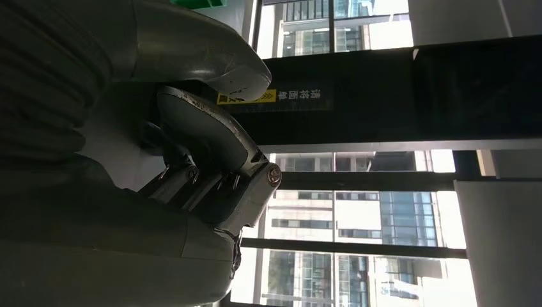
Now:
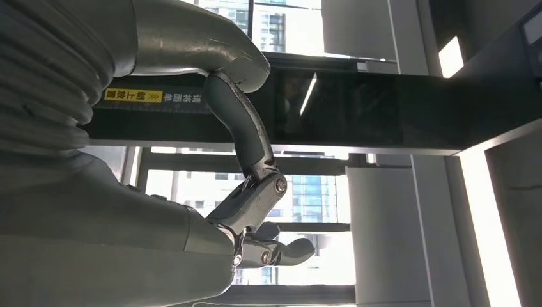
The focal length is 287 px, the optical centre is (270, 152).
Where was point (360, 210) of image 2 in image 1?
[477, 232]
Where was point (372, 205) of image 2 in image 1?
[493, 223]
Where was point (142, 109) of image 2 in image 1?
[255, 110]
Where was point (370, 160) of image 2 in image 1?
[486, 172]
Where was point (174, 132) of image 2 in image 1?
[292, 135]
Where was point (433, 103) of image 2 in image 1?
out of view
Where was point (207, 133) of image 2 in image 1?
[332, 133]
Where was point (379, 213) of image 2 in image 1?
[505, 233]
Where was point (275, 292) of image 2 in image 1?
out of view
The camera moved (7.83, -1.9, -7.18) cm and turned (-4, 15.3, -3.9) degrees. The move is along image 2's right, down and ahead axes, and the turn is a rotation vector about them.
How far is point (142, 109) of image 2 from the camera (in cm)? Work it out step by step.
Same point in image 1: (255, 110)
Lens distortion: small
Without the rotation = (255, 110) rotated by (4, -15.3, 3.9) degrees = (178, 83)
Disparity in x = 178 − 142 = 36 px
Pixels from centre = 178 − 270 = -92 px
Depth = (focal length × move right − pixels from centre × move ahead) / disparity = (287 × 7.83 − (-92) × (-7.18)) / 36 = (2247.21 − 660.56) / 36 = 1586.65 / 36 = 44.1 cm
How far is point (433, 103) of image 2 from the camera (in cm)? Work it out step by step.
Same point in image 1: out of view, so can't triangulate
Depth ≈ 47.3 cm
